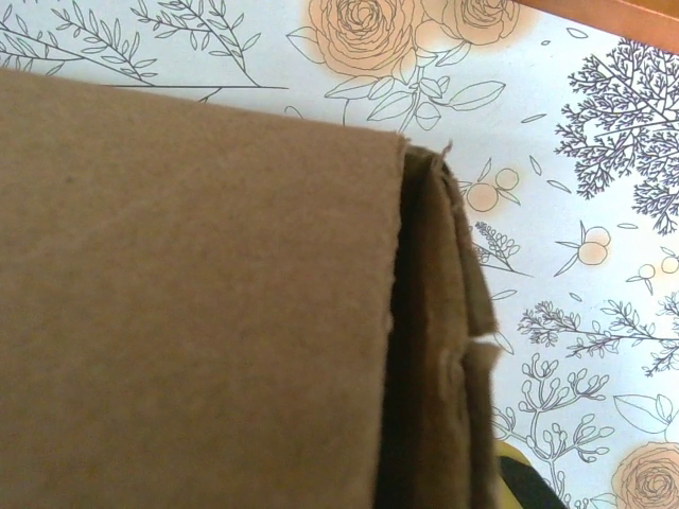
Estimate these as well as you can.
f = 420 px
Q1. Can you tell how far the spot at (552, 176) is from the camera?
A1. 15.3 centimeters or so.

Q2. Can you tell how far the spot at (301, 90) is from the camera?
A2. 14.9 centimeters or so.

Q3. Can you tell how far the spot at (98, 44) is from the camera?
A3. 14.8 centimeters or so.

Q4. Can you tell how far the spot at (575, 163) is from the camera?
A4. 15.2 centimeters or so.

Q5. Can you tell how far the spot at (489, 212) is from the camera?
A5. 15.5 centimeters or so.

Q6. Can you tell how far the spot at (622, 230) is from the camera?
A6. 15.5 centimeters or so.

